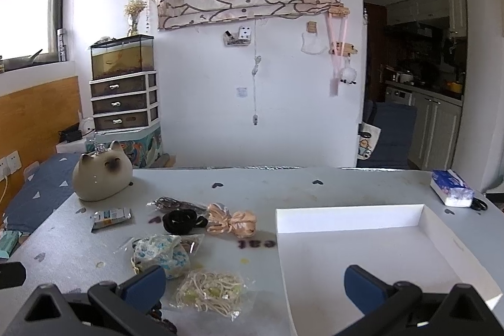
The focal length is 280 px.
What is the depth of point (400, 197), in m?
0.633
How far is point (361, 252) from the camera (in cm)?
45.3
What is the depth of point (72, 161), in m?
1.043
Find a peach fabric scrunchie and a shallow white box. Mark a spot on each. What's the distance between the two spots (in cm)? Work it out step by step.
Peach fabric scrunchie: at (242, 223), depth ~ 49.7 cm
Shallow white box: at (396, 243), depth ~ 46.7 cm
Offset in the image plane ~ 29.1 cm
Depth offset = 49.7 - 46.7 = 3.0 cm
Distance = sqrt(offset in the image plane**2 + depth offset**2) = sqrt(29.1**2 + 3.0**2) = 29.3 cm
